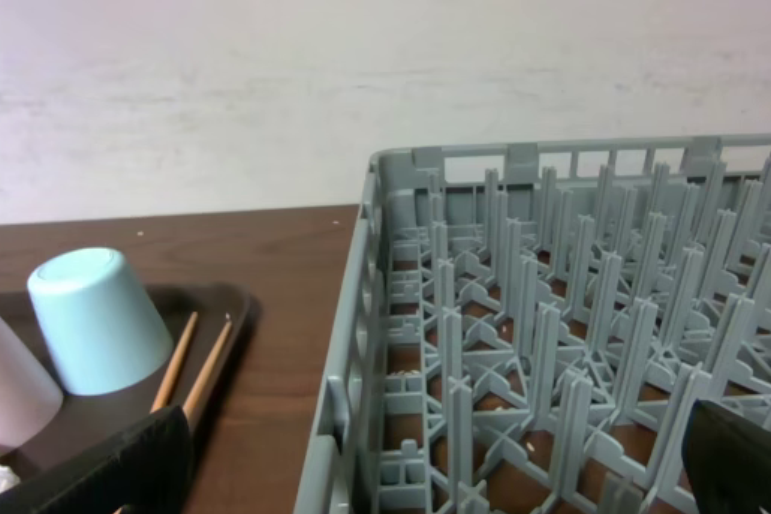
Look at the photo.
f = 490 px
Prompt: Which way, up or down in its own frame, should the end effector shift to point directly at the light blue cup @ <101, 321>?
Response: down

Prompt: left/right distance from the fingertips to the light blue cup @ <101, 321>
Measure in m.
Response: 0.22 m to the left

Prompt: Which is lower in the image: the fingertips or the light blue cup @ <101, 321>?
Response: the fingertips

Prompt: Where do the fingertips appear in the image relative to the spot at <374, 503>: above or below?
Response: above

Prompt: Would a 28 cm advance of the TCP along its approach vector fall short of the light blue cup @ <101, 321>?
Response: no

